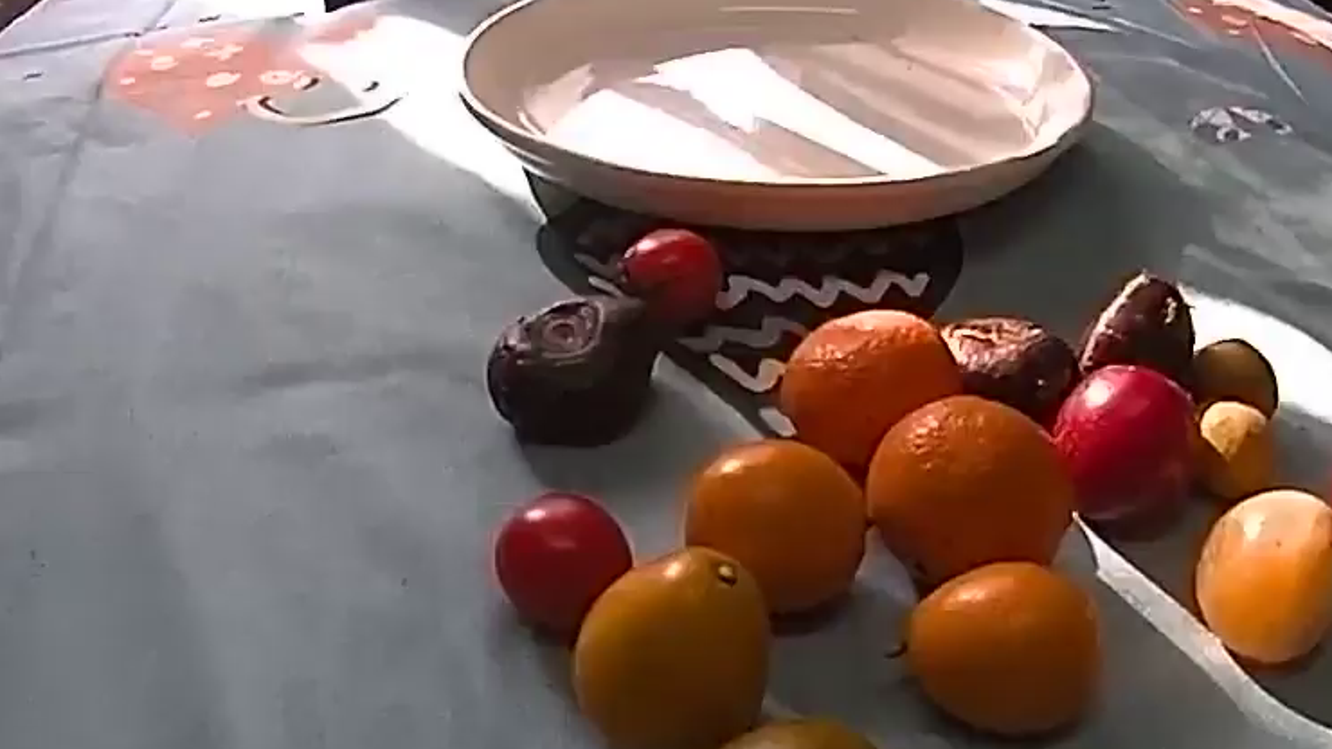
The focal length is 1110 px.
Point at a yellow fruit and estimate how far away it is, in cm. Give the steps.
Pixel: (668, 654)
Edge pixels: (573, 657), (767, 657)
Apparent size = 767 - 573 = 194 px
True size ≈ 3.6 cm
Depth = focal length * true size / apparent size = 1110 * 3.6 / 194 = 20.6 cm
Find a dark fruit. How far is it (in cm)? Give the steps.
Pixel: (569, 369)
Edge pixels: (486, 370), (650, 370)
Apparent size = 650 - 486 = 164 px
True size ≈ 4.3 cm
Depth = focal length * true size / apparent size = 1110 * 4.3 / 164 = 29.1 cm
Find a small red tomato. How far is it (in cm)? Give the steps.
Pixel: (558, 548)
Edge pixels: (513, 608), (600, 506)
Apparent size = sqrt((600 - 513)^2 + (608 - 506)^2) = 134 px
True size ≈ 2.9 cm
Depth = focal length * true size / apparent size = 1110 * 2.9 / 134 = 24.0 cm
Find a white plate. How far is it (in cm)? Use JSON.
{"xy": [719, 94], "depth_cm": 45.4}
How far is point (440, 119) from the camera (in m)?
0.452
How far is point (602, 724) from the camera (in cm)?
20.6
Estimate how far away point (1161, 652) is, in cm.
23.4
